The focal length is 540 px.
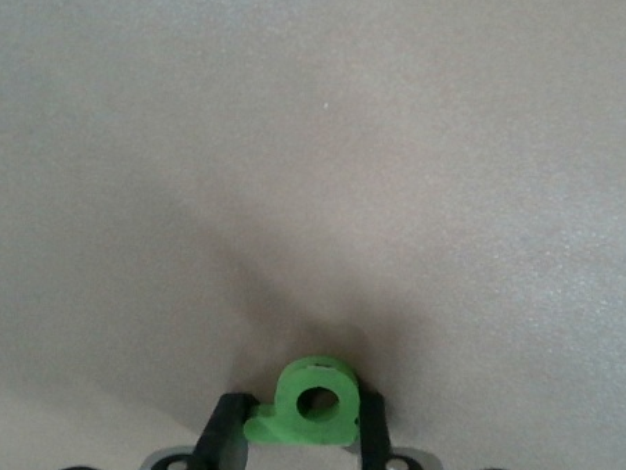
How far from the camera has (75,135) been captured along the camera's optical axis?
0.146 metres

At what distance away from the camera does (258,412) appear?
0.150m

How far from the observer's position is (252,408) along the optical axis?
0.154m

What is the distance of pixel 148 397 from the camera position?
15.9 centimetres

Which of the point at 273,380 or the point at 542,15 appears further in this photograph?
the point at 273,380

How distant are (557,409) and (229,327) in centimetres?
9.7

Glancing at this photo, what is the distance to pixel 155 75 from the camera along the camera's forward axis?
141 mm

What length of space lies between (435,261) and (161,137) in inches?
3.17

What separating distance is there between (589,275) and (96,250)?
13.6 centimetres

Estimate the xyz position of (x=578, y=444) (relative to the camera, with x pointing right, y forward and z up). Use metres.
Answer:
(0.077, 0.151, -0.061)

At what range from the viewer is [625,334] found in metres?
0.144

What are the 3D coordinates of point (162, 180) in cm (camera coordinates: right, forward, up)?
(-4.0, 14.6, 1.5)

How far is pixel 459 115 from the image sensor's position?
0.449 feet

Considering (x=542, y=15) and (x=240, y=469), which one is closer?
(x=542, y=15)

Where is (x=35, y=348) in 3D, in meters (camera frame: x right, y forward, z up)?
(-0.081, 0.158, -0.033)

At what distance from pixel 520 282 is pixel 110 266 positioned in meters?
0.113

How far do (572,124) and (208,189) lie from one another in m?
0.097

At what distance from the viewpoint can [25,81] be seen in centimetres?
14.4

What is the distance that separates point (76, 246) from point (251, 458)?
0.261 feet

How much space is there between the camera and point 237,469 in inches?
5.75
